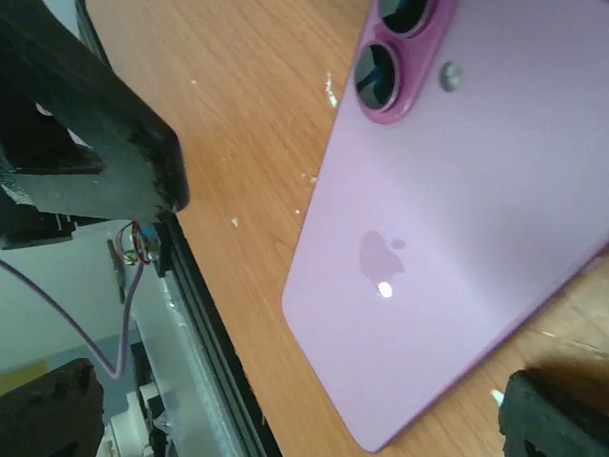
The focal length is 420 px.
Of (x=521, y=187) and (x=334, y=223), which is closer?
(x=521, y=187)

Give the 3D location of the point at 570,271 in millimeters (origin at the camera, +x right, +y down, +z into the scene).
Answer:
(47, 8, 74)

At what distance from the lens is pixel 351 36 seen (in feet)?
0.39

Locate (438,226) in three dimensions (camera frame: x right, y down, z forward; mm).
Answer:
(31, 0, 100)

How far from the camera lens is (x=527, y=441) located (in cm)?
8.5

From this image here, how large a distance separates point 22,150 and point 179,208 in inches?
2.27

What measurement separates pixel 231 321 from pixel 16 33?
0.23 meters

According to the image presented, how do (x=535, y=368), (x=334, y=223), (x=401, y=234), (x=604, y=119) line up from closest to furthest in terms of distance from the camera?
1. (x=604, y=119)
2. (x=535, y=368)
3. (x=401, y=234)
4. (x=334, y=223)

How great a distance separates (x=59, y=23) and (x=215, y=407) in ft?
1.16

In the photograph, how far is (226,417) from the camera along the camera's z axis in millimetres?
335

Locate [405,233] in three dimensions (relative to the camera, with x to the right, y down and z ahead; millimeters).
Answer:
(26, 1, 109)

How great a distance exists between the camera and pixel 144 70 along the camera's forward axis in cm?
32.5

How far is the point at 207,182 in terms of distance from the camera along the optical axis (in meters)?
0.25

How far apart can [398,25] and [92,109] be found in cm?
6.2

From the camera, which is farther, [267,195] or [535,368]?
[267,195]

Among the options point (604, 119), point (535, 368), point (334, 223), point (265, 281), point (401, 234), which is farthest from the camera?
point (265, 281)

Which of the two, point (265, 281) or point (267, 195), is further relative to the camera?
point (265, 281)

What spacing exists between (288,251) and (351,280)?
0.175 feet

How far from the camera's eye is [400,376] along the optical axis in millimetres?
124

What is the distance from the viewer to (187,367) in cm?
43.7

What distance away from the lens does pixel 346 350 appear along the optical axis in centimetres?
14.6

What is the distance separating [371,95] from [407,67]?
12mm

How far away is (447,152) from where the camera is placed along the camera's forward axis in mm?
92
